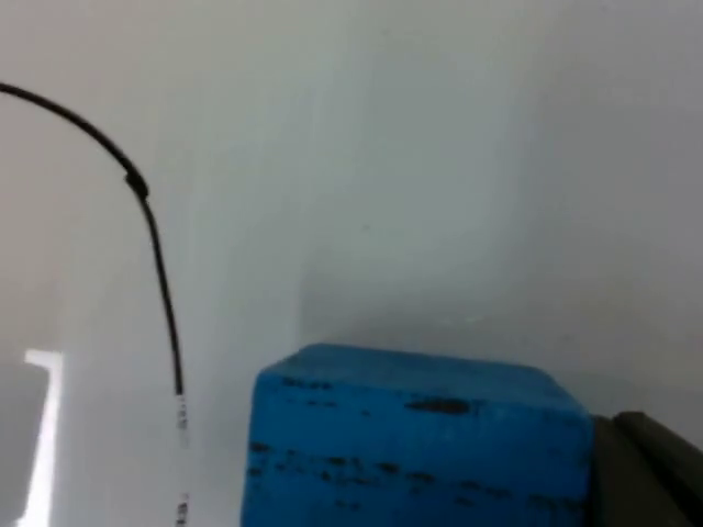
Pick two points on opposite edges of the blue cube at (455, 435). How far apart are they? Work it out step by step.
Actual size ~ 5.3 cm
Edges: (248, 435), (593, 435)
Size in the image = 593 - 248 = 345 px
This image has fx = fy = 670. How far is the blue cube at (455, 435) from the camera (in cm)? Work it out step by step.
Distance from the camera = focal length * actual size / size in the image = 670 * 5.3 / 345 = 10.3 cm
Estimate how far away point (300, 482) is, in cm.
10.5
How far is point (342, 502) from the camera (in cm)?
10.4
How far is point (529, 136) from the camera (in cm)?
15.0
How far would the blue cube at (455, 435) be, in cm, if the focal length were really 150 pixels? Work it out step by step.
Distance from the camera = focal length * actual size / size in the image = 150 * 5.3 / 345 = 2.3 cm
